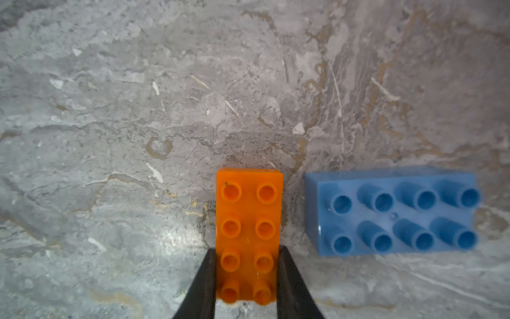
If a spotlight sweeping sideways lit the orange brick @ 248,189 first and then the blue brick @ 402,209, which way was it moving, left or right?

Right

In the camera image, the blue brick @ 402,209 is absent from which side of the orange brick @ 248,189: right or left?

Left

